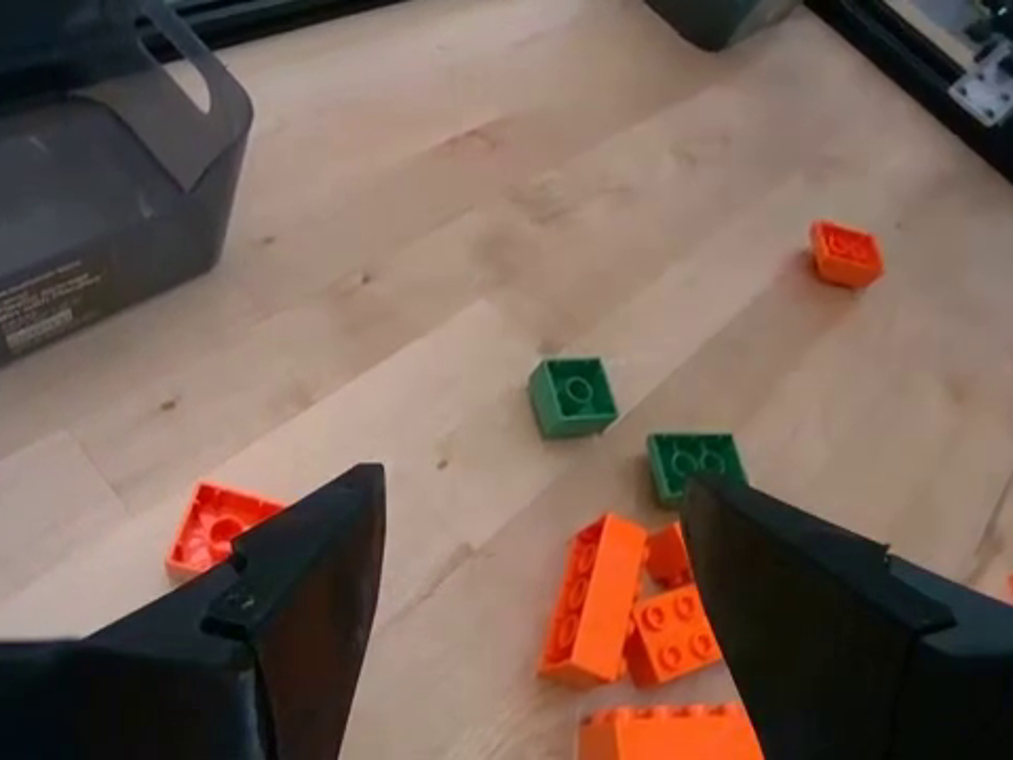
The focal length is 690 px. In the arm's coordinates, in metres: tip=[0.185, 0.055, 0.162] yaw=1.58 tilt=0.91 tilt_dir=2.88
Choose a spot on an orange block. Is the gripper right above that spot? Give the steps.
Orange block: at (591, 621)
Where the gripper would land: (337, 659)
Error right in the picture ≈ 0.091 m
Error up in the picture ≈ 0.014 m
Picture right, in the arm's axes = (cos(yaw), sin(yaw)) = (cos(1.58), sin(1.58)) = (-0.009, 1.000)
Picture up, in the arm's axes = (-sin(yaw), cos(yaw)) = (-1.000, -0.009)
Move = error right · picture right + error up · picture up = 0.091 · (-0.009, 1.000) + 0.014 · (-1.000, -0.009) = (-0.015, 0.091) m
New position = tip + move = (0.185, 0.055) + (-0.015, 0.091) = (0.170, 0.146) m
Length of the move = √((-0.015)² + 0.091²) = 0.092 m
Lined up (within 0.02 m)? 0.092 ≥ 0.02, so no
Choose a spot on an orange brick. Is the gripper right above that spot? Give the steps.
Orange brick: at (670, 647)
Where the gripper would land: (337, 659)
Error right in the picture ≈ 0.131 m
Error up in the picture ≈ 0.008 m
Picture right, in the arm's axes = (cos(yaw), sin(yaw)) = (cos(1.58), sin(1.58)) = (-0.009, 1.000)
Picture up, in the arm's axes = (-sin(yaw), cos(yaw)) = (-1.000, -0.009)
Move = error right · picture right + error up · picture up = 0.131 · (-0.009, 1.000) + 0.008 · (-1.000, -0.009) = (-0.009, 0.131) m
New position = tip + move = (0.185, 0.055) + (-0.009, 0.131) = (0.176, 0.186) m
Length of the move = √((-0.009)² + 0.131²) = 0.131 m
Lined up (within 0.02 m)? 0.131 ≥ 0.02, so no
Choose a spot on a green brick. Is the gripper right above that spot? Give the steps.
Green brick: at (568, 381)
Where the gripper would land: (337, 659)
Error right in the picture ≈ 0.095 m
Error up in the picture ≈ 0.128 m
Picture right, in the arm's axes = (cos(yaw), sin(yaw)) = (cos(1.58), sin(1.58)) = (-0.009, 1.000)
Picture up, in the arm's axes = (-sin(yaw), cos(yaw)) = (-1.000, -0.009)
Move = error right · picture right + error up · picture up = 0.095 · (-0.009, 1.000) + 0.128 · (-1.000, -0.009) = (-0.129, 0.094) m
New position = tip + move = (0.185, 0.055) + (-0.129, 0.094) = (0.056, 0.149) m
Length of the move = √((-0.129)² + 0.094²) = 0.160 m
Lined up (within 0.02 m)? 0.160 ≥ 0.02, so no
